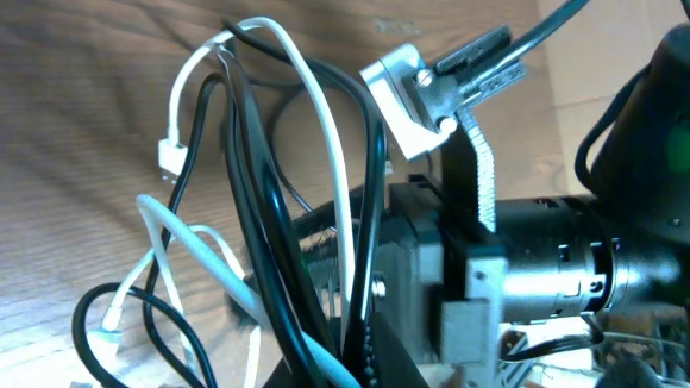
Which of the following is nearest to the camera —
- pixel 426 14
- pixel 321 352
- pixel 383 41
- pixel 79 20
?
pixel 321 352

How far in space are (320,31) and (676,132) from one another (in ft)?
0.987

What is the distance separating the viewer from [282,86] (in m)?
0.323

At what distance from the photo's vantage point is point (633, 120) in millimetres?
129

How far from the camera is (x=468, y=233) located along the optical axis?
139 millimetres

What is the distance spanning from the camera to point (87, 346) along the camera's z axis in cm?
21.1

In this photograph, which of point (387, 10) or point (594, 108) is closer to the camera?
point (387, 10)

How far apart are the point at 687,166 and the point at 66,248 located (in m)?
0.281

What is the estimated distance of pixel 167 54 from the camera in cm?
26.0

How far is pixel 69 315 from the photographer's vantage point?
210mm

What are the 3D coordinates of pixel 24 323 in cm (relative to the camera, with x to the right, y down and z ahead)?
(-16.5, 6.6, 19.7)

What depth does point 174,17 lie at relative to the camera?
26.5 centimetres

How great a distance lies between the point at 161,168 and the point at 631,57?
0.814m

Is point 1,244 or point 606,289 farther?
point 1,244

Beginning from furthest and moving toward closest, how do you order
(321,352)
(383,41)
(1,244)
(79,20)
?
(383,41), (79,20), (1,244), (321,352)

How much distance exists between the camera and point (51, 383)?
20.3 cm

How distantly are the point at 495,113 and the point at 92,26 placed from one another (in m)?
0.531

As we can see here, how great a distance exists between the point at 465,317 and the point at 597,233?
72 mm

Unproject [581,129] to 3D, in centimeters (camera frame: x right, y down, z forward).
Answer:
(47.8, -13.1, 77.4)

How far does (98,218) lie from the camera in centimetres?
22.4

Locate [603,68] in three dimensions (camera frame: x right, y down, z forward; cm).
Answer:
(49.3, -23.9, 72.7)

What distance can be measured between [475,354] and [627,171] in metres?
0.085

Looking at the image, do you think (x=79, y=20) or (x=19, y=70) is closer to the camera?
(x=19, y=70)
